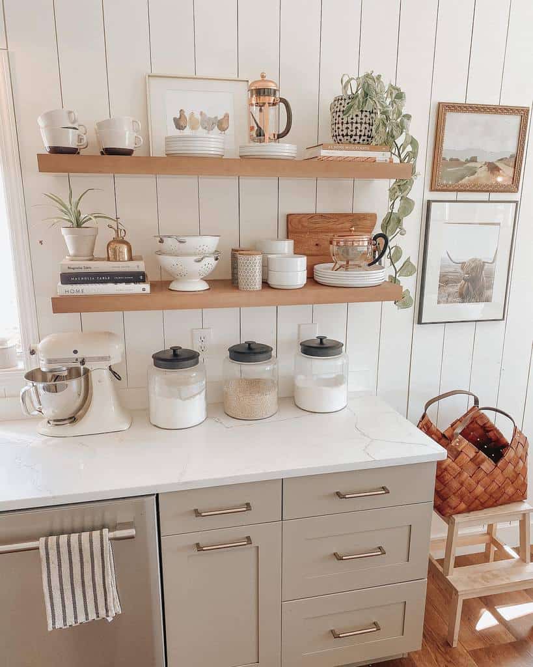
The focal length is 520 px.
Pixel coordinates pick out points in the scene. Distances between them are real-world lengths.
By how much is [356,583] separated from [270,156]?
1419mm

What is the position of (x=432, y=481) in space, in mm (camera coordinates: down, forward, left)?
(486, 1696, -545)

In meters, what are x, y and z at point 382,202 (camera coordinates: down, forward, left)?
(-0.51, 2.02, -0.45)

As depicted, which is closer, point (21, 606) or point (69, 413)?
point (21, 606)

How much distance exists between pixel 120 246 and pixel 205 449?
0.70 metres

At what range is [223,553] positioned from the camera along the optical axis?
1.55 m

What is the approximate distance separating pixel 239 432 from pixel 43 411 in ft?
2.16

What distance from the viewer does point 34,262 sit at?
5.89 feet

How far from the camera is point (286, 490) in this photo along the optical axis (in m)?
1.56

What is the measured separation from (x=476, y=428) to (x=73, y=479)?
1.61 meters

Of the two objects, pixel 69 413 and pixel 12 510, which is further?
pixel 69 413

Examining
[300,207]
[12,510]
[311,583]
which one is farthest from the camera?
[300,207]

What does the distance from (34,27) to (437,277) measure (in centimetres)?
169

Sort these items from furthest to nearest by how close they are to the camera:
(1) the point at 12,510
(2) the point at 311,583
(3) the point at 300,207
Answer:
(3) the point at 300,207
(2) the point at 311,583
(1) the point at 12,510

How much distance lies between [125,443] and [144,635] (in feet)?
1.88

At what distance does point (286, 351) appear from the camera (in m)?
2.08

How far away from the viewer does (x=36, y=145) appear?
171cm

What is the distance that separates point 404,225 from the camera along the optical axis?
6.73 feet

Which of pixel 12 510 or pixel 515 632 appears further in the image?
pixel 515 632

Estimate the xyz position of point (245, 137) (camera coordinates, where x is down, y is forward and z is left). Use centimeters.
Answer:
(-69, 182, 8)

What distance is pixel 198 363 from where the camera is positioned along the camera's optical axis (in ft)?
6.11

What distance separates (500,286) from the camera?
2.20 metres

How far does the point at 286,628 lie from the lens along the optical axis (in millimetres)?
1668
